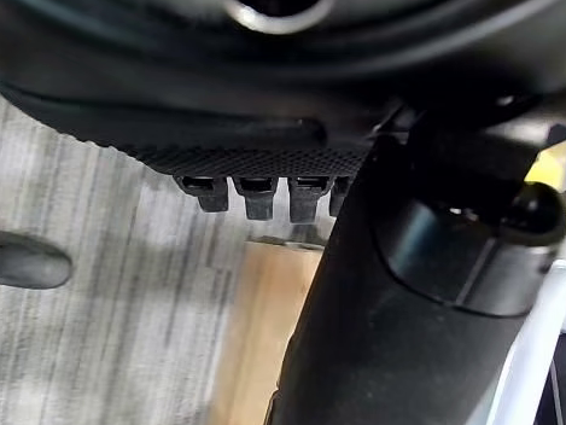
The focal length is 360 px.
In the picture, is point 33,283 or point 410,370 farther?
point 33,283

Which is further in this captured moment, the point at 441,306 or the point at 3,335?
the point at 3,335

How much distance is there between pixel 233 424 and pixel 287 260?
0.919 feet

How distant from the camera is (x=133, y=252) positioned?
56.0 cm

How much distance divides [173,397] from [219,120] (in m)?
0.655

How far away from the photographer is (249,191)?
17.8cm

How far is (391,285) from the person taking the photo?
0.064 meters

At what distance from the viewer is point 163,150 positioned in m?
0.091

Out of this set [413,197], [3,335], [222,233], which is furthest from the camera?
[222,233]

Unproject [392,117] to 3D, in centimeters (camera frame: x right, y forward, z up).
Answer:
(1.8, 6.2, 1.6)

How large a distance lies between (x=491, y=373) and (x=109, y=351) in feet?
1.966

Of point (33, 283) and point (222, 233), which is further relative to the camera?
point (222, 233)

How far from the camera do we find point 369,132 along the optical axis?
0.218 ft

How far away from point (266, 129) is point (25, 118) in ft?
1.782

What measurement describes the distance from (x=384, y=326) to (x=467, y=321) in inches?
0.56

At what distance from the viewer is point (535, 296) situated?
0.063 meters

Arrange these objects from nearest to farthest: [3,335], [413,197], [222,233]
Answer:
[413,197]
[3,335]
[222,233]

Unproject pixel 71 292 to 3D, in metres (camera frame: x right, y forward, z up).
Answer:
(-0.301, 0.524, -0.116)

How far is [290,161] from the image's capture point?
9.4 cm

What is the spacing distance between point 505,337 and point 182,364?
628 millimetres

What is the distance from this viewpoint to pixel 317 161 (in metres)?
0.093

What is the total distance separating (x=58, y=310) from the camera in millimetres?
518

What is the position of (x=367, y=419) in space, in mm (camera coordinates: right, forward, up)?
(17, 71, -42)
